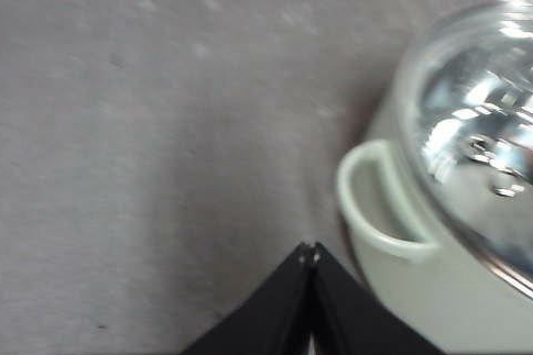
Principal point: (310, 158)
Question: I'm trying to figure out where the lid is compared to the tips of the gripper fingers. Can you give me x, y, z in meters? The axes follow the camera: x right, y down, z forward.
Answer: (0.167, -0.074, 0.256)

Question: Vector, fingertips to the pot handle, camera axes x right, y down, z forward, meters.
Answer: (0.036, -0.028, 0.159)

